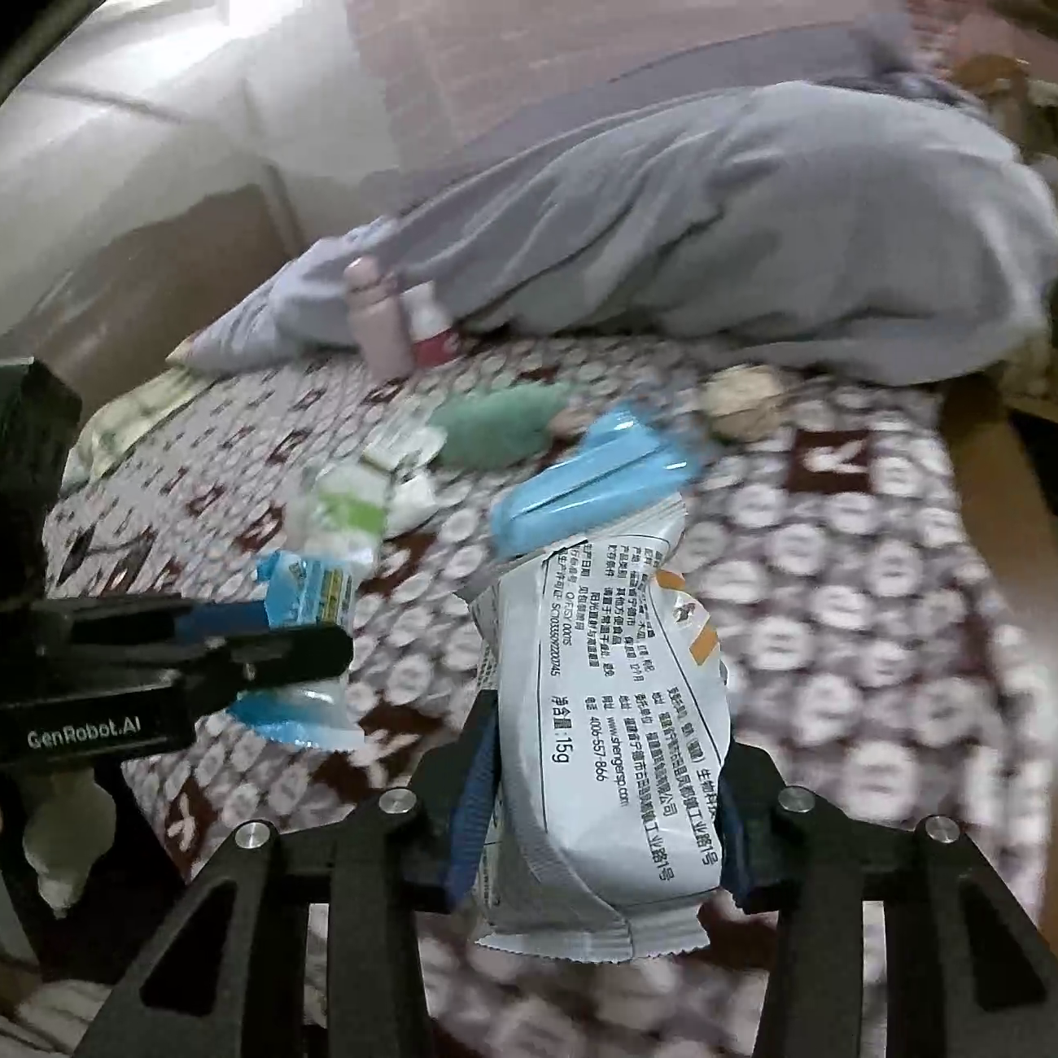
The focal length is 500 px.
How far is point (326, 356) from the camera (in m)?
0.743
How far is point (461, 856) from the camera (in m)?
0.069
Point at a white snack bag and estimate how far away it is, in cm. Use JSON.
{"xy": [606, 733], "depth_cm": 9.5}
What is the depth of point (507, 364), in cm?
48.1
